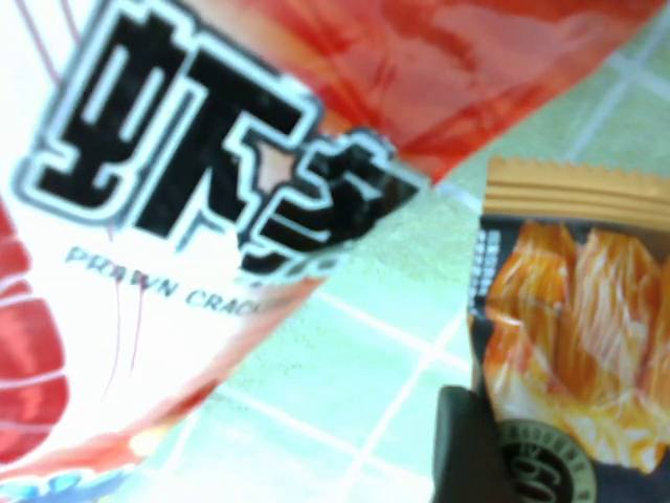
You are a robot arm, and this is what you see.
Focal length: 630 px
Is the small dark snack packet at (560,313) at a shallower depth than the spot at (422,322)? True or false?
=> true
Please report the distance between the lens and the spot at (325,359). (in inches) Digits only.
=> 6.9
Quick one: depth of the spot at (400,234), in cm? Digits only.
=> 16.0
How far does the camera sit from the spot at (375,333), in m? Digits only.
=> 0.171
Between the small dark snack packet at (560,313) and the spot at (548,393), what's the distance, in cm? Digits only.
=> 1.3
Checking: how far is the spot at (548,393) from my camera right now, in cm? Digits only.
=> 10.1
